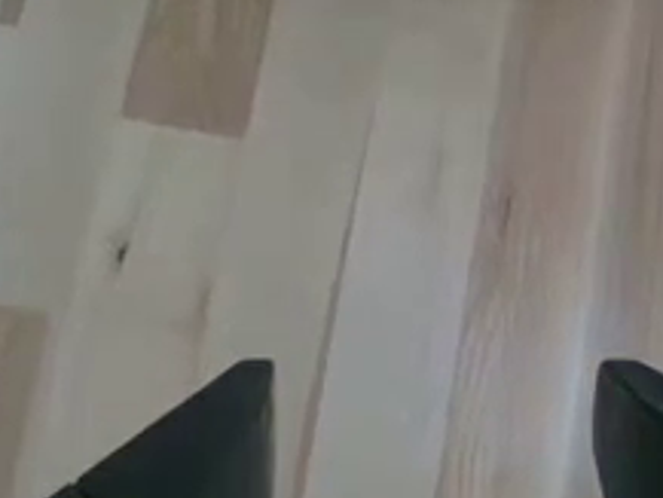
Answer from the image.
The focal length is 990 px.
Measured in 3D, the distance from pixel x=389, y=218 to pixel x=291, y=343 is 2.2 in.
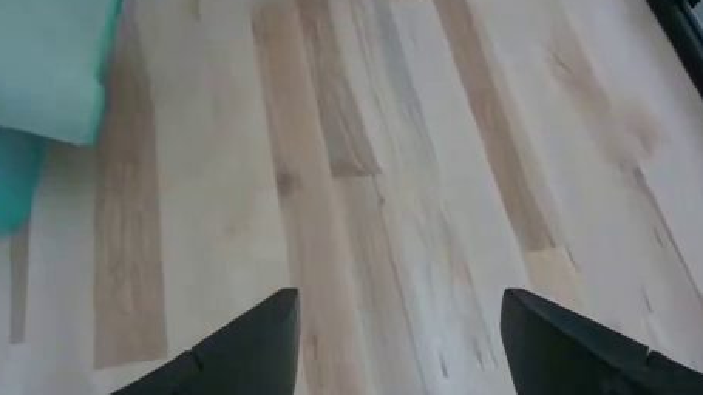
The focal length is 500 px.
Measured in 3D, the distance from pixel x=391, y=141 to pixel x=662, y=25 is 12.5 in.
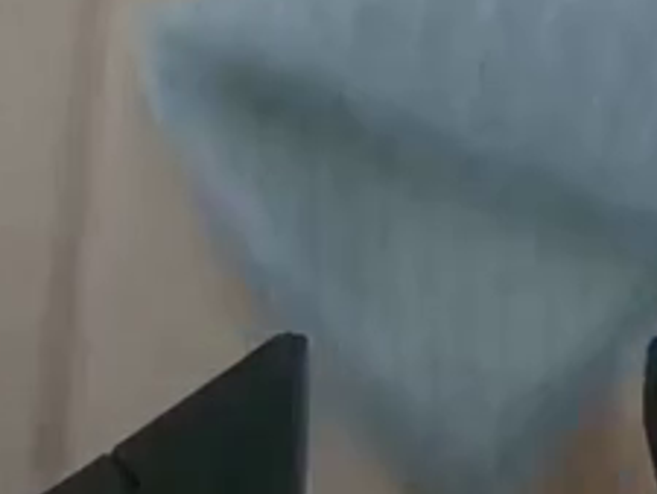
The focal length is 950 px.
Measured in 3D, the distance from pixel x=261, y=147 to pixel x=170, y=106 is 0.6 in.
